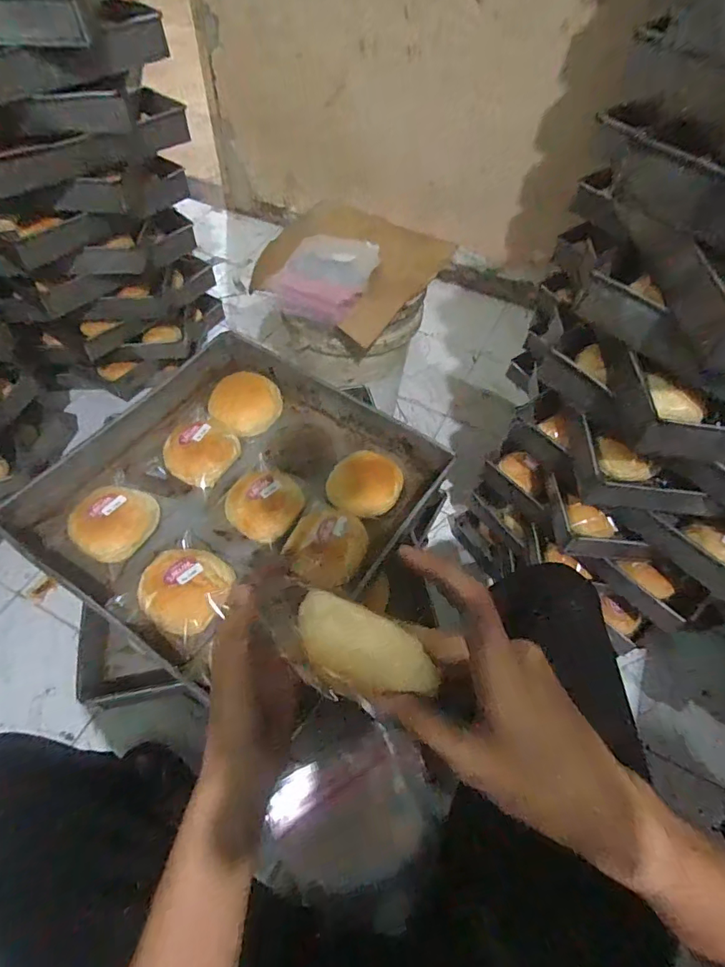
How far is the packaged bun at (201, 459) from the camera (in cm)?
65.5
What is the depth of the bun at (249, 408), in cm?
70.4
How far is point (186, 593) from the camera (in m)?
0.527
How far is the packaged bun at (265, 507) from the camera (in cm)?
60.9
